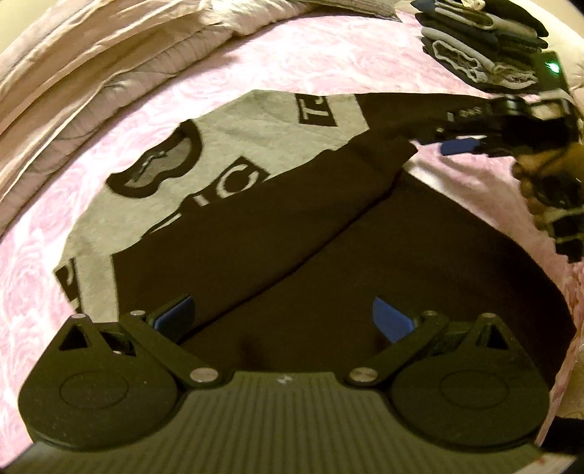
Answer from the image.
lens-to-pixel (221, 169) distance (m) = 0.29
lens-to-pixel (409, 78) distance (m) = 0.37
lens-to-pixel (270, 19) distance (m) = 0.44
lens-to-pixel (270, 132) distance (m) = 0.31
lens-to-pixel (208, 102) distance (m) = 0.35
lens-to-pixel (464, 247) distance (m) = 0.23
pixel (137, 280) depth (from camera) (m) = 0.23
